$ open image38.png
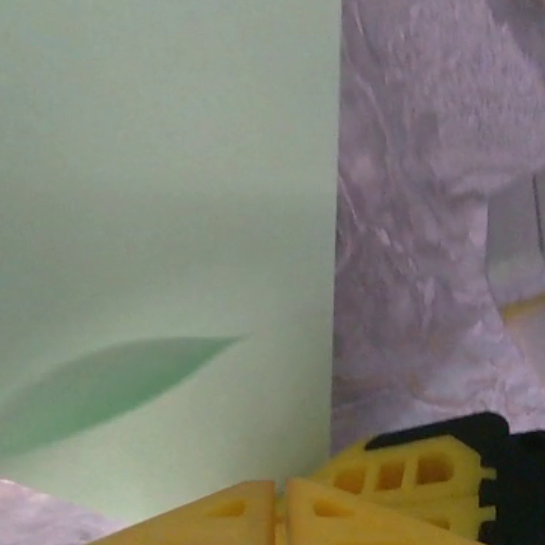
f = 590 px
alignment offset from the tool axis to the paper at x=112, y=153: Left by 3 cm, then up by 5 cm.
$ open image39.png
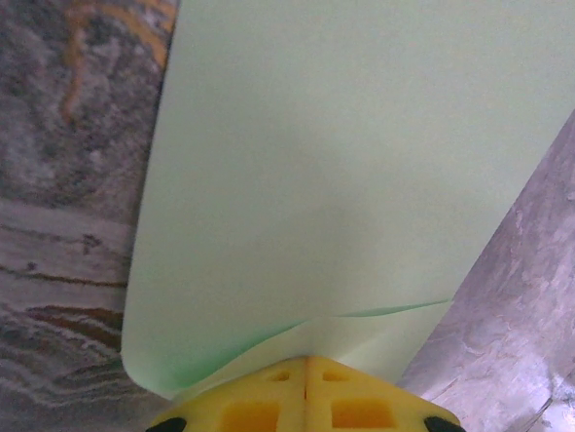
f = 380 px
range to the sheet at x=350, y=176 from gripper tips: 5 cm.
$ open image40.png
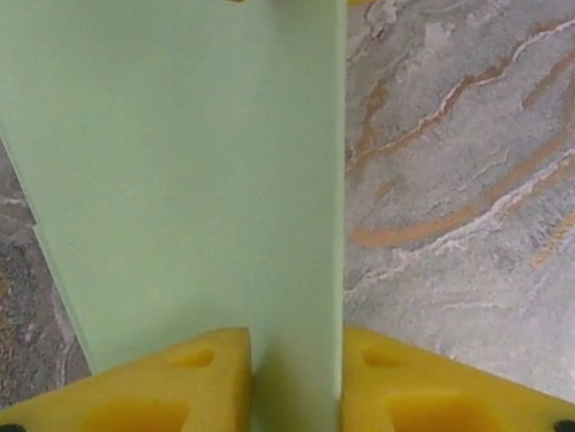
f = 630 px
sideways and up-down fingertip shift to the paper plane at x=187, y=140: Left by 2 cm, then up by 2 cm.
